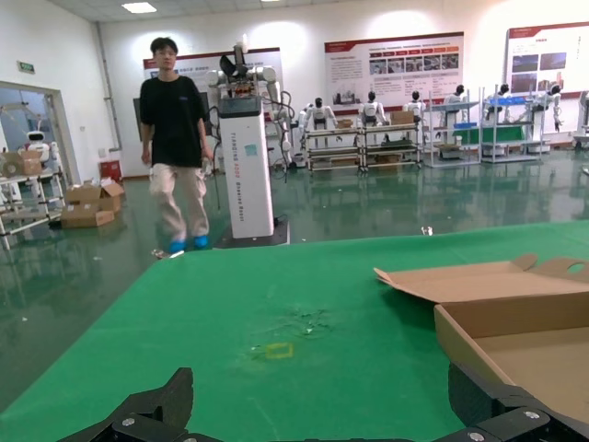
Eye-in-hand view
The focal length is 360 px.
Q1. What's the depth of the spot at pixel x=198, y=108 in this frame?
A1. The spot at pixel x=198, y=108 sits about 2.82 m away.

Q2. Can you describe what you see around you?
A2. I'm facing a green surface with an open cardboard box on the right. Beyond it is a large room with a shiny green floor, where a person in a black T-shirt is near a tall white robot. Along the back are racks, several more robots and big posters on the wall.

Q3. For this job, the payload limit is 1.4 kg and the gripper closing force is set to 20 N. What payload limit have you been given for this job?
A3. My payload limit for this job is 1.4 kg.

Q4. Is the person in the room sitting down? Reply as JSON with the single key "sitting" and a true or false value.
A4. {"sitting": false}

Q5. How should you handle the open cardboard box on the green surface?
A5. Grip one of its walls gently but firmly, so the cardboard doesn't bend or crush.

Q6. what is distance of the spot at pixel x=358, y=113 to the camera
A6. 6.48 m, roughly.

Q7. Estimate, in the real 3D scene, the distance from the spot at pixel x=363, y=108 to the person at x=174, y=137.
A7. I'd say 3.95 m.

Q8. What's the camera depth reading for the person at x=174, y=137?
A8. 2.77 m from the camera.

